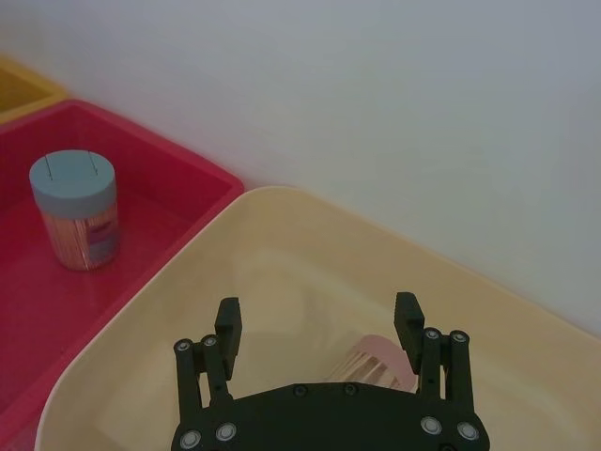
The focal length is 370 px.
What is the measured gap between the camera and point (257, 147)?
30.2cm

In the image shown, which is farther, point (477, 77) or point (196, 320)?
point (196, 320)

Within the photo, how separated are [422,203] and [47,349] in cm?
27.6

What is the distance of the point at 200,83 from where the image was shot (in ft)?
0.934

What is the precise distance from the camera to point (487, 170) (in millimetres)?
244

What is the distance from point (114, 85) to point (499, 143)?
303mm

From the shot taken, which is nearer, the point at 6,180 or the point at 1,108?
the point at 6,180

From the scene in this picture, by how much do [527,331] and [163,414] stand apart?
0.277 metres

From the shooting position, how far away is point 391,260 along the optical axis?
0.999 ft

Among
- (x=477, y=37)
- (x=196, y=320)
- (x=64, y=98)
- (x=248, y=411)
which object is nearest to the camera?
(x=248, y=411)

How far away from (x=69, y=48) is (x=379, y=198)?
0.286 metres

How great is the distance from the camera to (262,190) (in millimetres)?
291

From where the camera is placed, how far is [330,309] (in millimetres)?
317

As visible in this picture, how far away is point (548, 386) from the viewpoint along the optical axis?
302 millimetres

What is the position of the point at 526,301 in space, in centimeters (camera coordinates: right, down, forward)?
(17.2, 5.8, 28.1)

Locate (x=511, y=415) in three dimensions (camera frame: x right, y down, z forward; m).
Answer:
(0.166, 0.152, 0.291)

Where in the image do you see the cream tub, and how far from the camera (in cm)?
(310,243), 32.2 cm

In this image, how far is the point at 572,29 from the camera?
0.186 meters
